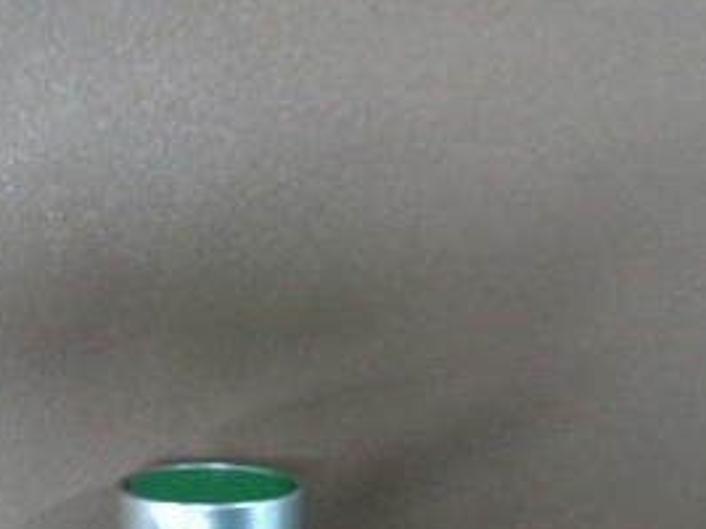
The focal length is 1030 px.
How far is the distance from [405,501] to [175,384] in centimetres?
4.3

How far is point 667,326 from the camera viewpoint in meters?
0.178

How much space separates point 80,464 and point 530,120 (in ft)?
0.299

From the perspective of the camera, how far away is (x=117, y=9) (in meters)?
0.156

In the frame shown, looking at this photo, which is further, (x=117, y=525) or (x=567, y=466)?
(x=567, y=466)

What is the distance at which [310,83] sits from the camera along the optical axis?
16.3 cm

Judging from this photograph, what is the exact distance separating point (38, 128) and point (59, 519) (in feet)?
0.201

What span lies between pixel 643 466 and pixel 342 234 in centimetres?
6.6

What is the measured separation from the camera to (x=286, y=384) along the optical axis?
16.4 cm

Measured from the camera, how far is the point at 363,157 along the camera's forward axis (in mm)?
165

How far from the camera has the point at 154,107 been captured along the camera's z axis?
0.158m

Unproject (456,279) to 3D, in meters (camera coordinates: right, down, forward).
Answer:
(0.017, 0.003, 0.169)

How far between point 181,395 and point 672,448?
85 mm

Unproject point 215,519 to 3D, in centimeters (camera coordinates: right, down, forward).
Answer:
(-1.9, 3.5, 13.7)

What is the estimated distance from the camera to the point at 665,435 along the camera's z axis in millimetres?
178

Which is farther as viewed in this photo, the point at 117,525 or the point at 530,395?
the point at 530,395

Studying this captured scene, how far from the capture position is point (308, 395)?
0.165 m

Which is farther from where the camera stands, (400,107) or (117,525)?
(400,107)

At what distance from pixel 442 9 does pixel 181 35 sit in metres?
0.042

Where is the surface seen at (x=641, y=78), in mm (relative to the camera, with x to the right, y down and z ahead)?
(47, -31, 175)

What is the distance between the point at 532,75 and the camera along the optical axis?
0.171 meters
